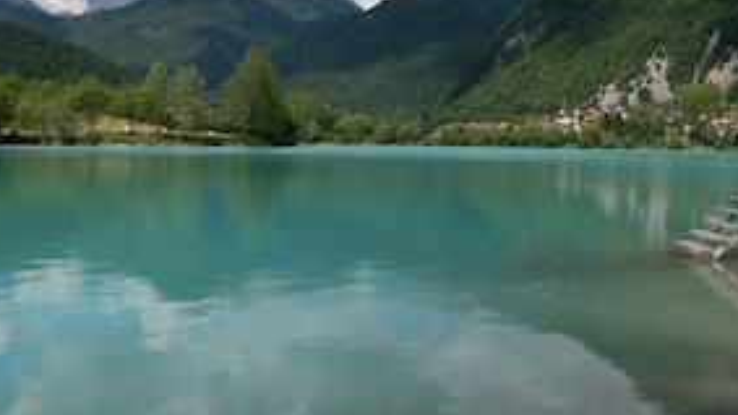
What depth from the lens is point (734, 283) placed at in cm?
1893

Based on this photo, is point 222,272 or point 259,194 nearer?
point 222,272

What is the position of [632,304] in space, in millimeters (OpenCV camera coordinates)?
(5544, 2017, 17293)

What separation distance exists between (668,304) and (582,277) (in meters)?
3.98

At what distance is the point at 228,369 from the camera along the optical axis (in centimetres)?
1348

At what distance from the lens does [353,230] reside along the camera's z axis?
110ft

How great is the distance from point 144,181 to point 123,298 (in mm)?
43751

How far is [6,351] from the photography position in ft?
49.7

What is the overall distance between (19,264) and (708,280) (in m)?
18.3

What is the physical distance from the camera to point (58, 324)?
17090 millimetres

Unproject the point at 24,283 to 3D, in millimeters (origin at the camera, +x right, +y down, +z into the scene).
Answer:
(-8137, 1741, 21834)

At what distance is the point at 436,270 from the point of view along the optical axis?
915 inches

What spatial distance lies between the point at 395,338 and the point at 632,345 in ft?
13.8

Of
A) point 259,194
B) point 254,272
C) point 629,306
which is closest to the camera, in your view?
point 629,306

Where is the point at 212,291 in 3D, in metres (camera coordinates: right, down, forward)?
(-3.57, 1.91, 20.73)

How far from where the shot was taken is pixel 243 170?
261 ft

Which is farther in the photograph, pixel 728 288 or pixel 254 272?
pixel 254 272

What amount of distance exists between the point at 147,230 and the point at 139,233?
91cm

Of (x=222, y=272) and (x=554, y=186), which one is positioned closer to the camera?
(x=222, y=272)

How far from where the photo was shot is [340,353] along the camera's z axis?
47.1 feet

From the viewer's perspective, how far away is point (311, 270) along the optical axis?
23.9 meters

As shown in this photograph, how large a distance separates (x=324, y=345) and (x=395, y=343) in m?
1.20

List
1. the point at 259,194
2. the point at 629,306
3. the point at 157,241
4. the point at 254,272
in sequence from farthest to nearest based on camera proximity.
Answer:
the point at 259,194 > the point at 157,241 > the point at 254,272 > the point at 629,306
